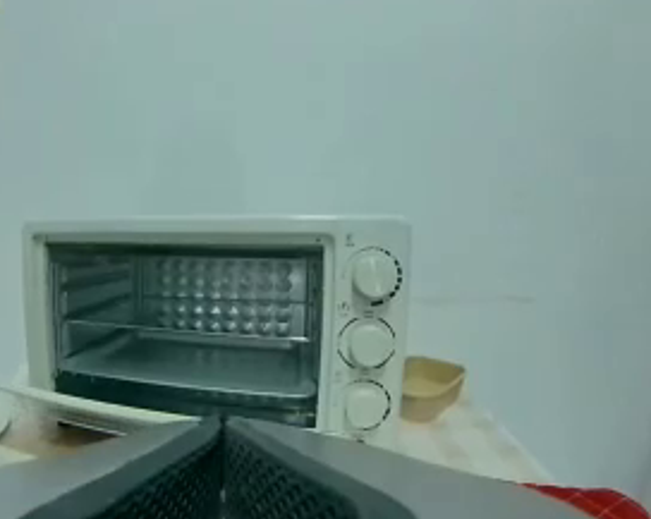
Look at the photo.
3D dist the spot at <245, 367> to the spot at <439, 312>	44.0 cm
which farther the spot at <46, 434> vs the spot at <422, 422>	the spot at <422, 422>
distance between the spot at <283, 276> and the spot at <185, 436>	50.6 cm
the spot at <185, 436> z distance from camera	9.2 cm
the spot at <424, 3> distance from the spot at <422, 422>	82.4 cm
the spot at <245, 367> distance from lens	46.4 cm
distance camera to the spot at <424, 3>	71.6 cm
the spot at <439, 312> depth	74.7 cm
